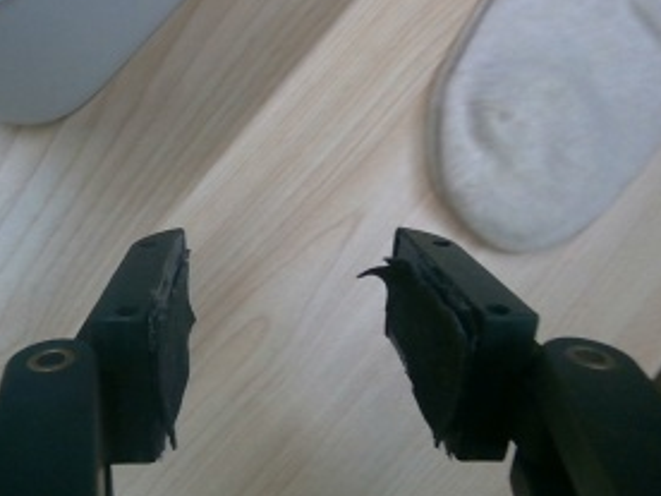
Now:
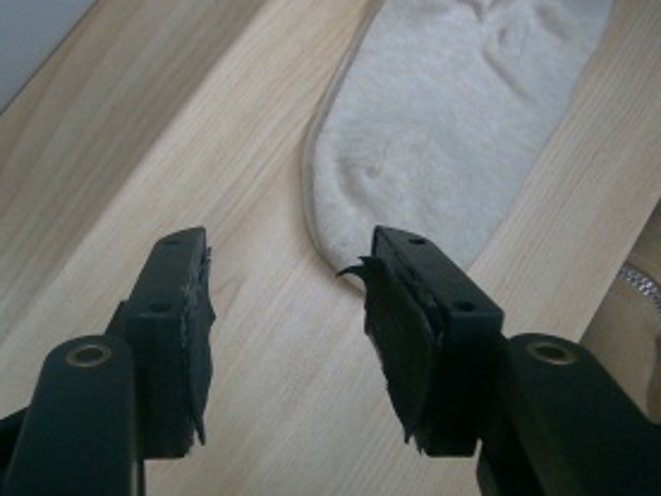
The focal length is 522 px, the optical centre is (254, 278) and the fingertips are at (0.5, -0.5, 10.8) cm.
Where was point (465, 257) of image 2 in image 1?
[591, 212]
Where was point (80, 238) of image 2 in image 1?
[210, 163]
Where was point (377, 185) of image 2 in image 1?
[507, 130]
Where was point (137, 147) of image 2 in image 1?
[270, 80]
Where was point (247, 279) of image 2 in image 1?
[366, 216]
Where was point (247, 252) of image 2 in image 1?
[368, 190]
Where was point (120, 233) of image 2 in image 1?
[248, 162]
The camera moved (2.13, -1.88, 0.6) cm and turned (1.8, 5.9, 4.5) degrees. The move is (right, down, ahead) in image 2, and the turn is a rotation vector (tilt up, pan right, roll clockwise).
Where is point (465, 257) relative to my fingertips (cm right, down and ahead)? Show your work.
Same point in image 1: (591, 212)
Lens distortion: small
Corrected for the turn = (591, 212) rotated by (-1.8, -5.9, -4.5) degrees = (513, 209)
Parallax in x = 513 - 465 = 48 px
Pixels from centre = 513 - 254 = 259 px
Depth = (focal length * move right - pixels from centre * move ahead) / parallax = (522 * 2.13 - 259 * 0.6) / 48 = (1111.86 - 155.4) / 48 = 956.46 / 48 = 19.9 cm
Right of the camera = (x - centre x) * depth / focal length = (465 - 254) * 19.9 / 522 = 8.0 cm
Down from the camera = (y - centre y) * depth / focal length = (257 - 278) * 19.9 / 522 = -0.8 cm
From the fingertips = (right, down, depth) - fingertips = (8.0, -0.8, 19.9) - (0.5, -0.5, 10.8) = (7.5, -0.3, 9.1) cm
Between the fingers? no
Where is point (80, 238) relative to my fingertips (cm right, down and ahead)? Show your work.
Same point in image 1: (210, 163)
Lens distortion: small
Corrected for the turn = (210, 163) rotated by (-1.8, -5.9, -4.5) degrees = (147, 184)
Parallax in x = 147 - 80 = 67 px
Pixels from centre = 147 - 254 = -107 px
Depth = (focal length * move right - pixels from centre * move ahead) / parallax = (522 * 2.13 - (-107) * 0.6) / 67 = (1111.86 - (-64.2)) / 67 = 1176.06 / 67 = 17.6 cm
Right of the camera = (x - centre x) * depth / focal length = (80 - 254) * 17.6 / 522 = -5.9 cm
Down from the camera = (y - centre y) * depth / focal length = (238 - 278) * 17.6 / 522 = -1.3 cm
From the fingertips = (right, down, depth) - fingertips = (-5.9, -1.3, 17.6) - (0.5, -0.5, 10.8) = (-6.4, -0.8, 6.8) cm
Between the fingers? no
